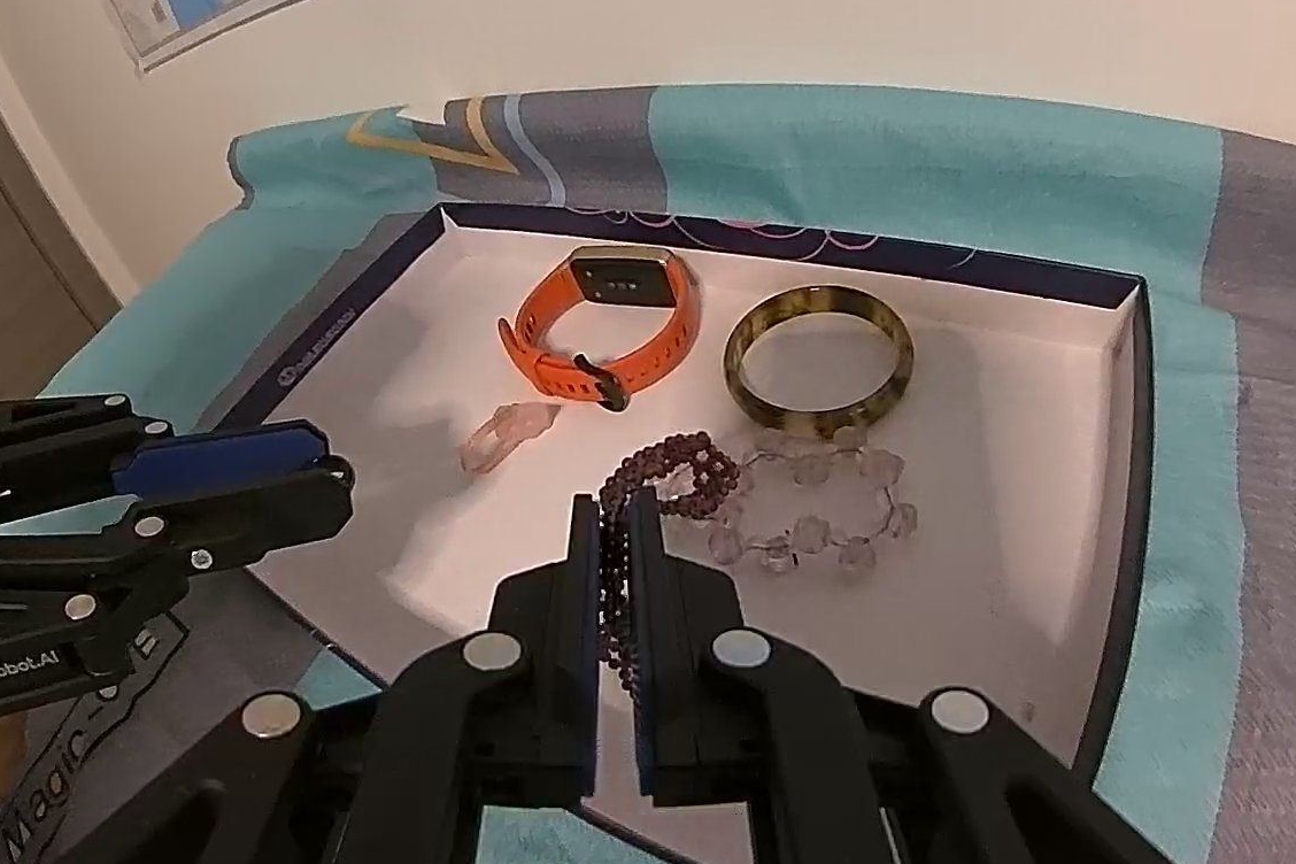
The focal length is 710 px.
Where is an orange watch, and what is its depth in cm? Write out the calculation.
Location: (600, 275)
Endpoints: (535, 386), (681, 261)
Size in pixels = sqrt((681 - 535)**2 + (386 - 261)**2) = 192 px
Real size ~ 6.8 cm
Distance from the camera = focal length * real size / size in pixels = 710 * 6.8 / 192 = 25.1 cm
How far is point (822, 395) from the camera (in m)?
0.215
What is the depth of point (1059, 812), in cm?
4.6
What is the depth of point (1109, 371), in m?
0.182
